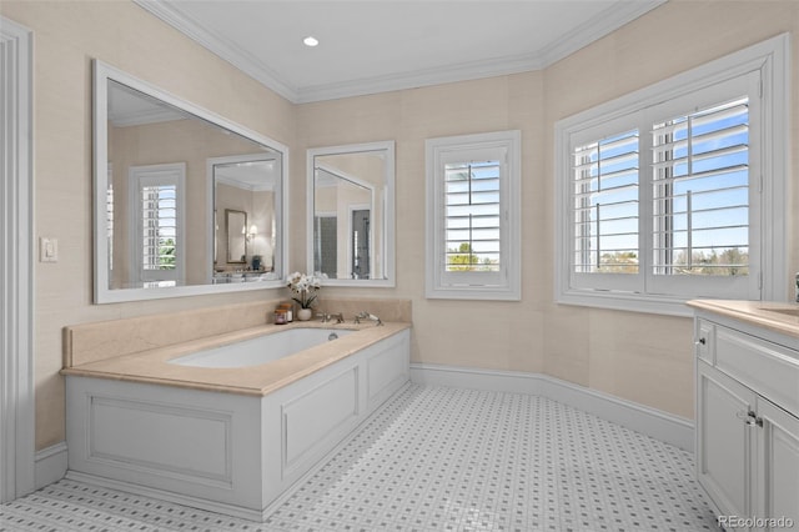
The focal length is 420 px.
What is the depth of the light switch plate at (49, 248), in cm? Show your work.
Edges: (48, 237), (48, 262)
Real size ~ 12.0 cm
Apparent size = 262 - 237 = 25 px
Depth = focal length * real size / apparent size = 420 * 12.0 / 25 = 201.6 cm
